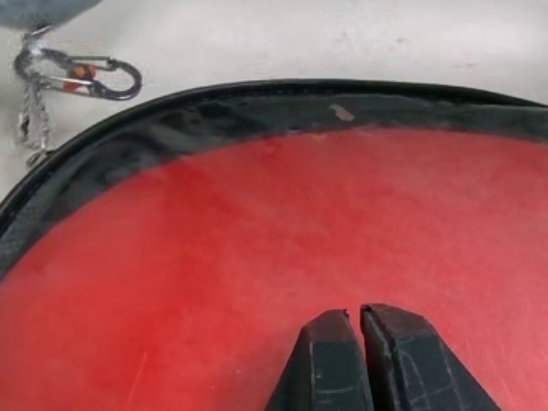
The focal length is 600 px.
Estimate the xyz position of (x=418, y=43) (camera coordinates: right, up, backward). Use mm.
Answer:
(52, 59, -220)

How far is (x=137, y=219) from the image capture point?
0.439ft

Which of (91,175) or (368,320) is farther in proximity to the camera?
(91,175)

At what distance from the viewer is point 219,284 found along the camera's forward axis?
0.122 meters

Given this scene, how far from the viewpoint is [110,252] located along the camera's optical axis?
0.415ft

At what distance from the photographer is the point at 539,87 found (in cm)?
20.1

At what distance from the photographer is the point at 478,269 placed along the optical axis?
126 mm

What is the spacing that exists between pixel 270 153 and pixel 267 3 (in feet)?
0.365

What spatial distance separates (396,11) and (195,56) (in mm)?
84

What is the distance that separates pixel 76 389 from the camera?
0.342 feet

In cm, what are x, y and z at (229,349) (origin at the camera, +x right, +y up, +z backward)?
(-0.8, -2.8, -11.2)

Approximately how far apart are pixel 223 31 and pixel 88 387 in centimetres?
15.4

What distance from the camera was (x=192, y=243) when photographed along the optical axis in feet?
0.425

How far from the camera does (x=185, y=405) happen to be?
0.339 feet

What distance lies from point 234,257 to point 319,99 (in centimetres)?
5.8

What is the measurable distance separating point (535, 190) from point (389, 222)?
0.127 ft

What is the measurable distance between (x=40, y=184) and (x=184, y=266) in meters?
0.039

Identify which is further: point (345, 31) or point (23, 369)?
point (345, 31)

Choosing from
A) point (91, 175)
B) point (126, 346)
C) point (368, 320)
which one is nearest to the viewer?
point (368, 320)

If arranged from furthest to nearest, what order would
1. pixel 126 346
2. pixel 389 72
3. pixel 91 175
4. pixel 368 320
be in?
pixel 389 72
pixel 91 175
pixel 126 346
pixel 368 320

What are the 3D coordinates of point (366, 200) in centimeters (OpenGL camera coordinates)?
(2.2, 0.1, -14.1)

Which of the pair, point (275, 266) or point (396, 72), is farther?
point (396, 72)

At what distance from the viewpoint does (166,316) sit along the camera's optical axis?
0.381 feet
